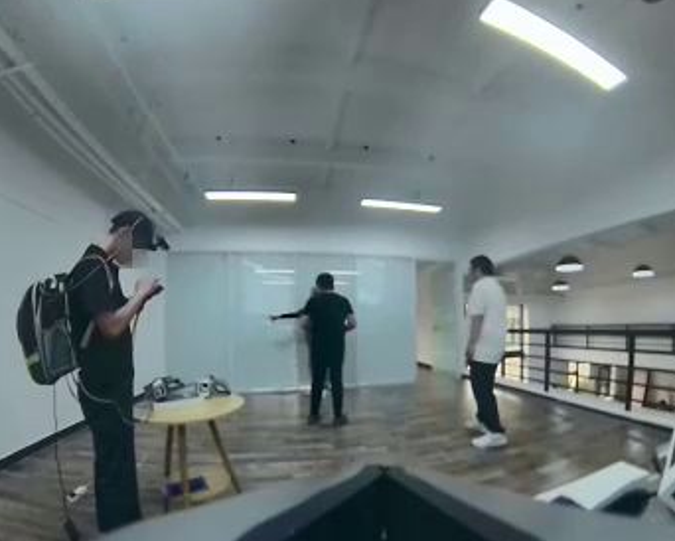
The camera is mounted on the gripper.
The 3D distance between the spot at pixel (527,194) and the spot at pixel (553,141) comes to 0.78 m.
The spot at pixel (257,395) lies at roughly 3.85 m from the camera.
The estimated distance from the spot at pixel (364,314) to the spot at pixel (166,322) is 2.90 m.
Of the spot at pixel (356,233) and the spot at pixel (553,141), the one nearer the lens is the spot at pixel (553,141).
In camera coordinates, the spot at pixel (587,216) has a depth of 2.66 m.
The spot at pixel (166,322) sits 4.03 m from the camera.
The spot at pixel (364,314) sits 4.52 m from the camera.
